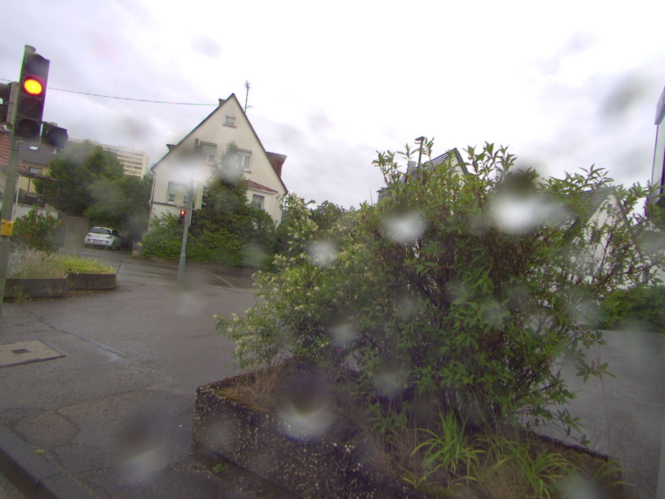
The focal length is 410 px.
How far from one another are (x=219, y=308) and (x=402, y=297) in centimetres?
644

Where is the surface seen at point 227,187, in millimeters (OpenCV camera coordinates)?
(-6499, -3712, 26106)

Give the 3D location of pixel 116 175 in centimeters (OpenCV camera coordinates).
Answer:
(-1995, -655, 3964)

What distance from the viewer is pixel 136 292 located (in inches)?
371

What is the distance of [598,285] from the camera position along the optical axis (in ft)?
7.77

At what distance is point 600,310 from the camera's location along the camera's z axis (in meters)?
2.11

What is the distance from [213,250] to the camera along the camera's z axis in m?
24.8

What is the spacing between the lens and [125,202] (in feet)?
98.8

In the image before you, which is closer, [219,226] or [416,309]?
[416,309]

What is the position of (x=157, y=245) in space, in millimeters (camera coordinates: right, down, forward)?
(-9883, -181, 24025)

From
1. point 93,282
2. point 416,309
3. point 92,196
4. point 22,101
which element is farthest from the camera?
point 92,196

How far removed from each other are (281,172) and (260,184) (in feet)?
6.37

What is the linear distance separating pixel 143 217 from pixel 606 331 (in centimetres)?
3242

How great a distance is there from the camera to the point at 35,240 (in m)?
8.23

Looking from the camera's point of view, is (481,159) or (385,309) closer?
(481,159)

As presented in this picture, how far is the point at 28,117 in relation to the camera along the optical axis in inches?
222

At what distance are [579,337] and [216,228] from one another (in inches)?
959

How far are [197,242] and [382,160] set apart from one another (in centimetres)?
2355

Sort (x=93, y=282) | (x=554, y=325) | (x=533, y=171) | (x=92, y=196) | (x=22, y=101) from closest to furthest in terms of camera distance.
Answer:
(x=554, y=325), (x=533, y=171), (x=22, y=101), (x=93, y=282), (x=92, y=196)

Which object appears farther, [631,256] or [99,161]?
[99,161]

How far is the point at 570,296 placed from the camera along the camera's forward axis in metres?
2.23

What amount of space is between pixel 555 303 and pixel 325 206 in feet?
130

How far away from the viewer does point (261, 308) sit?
9.00 m
